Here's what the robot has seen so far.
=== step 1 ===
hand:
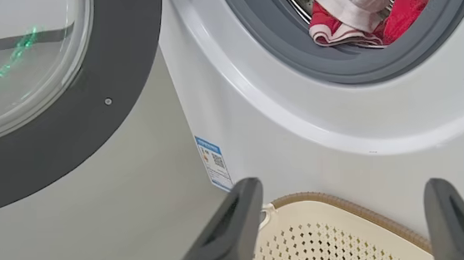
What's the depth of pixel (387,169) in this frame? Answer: That's 425 mm.
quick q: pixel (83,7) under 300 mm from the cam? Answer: Nope
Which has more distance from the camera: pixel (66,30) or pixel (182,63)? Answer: The farther one is pixel (182,63).
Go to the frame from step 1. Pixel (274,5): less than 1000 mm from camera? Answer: Yep
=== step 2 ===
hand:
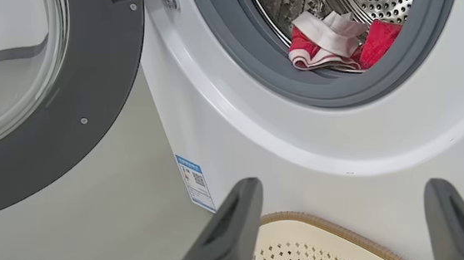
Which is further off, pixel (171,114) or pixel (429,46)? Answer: It's pixel (171,114).
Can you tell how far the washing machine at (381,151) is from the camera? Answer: It's roughly 419 mm from the lens.
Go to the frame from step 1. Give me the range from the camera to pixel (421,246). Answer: 424 mm.
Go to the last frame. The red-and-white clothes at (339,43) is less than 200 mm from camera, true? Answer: Nope
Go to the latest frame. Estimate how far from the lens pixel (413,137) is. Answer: Depth: 377 mm.
